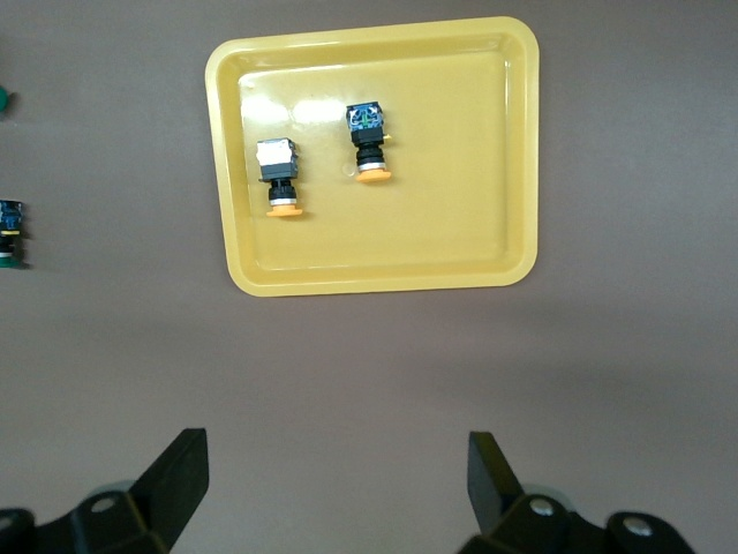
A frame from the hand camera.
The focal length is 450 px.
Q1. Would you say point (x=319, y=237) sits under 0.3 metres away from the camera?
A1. No.

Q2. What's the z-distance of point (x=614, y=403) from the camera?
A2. 52.5 centimetres.

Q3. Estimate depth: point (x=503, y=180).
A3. 48.5 centimetres.

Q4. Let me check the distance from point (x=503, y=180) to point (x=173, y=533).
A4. 44.9 centimetres.

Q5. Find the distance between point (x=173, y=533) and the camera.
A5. 12.5 centimetres.

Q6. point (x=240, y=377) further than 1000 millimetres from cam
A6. No.

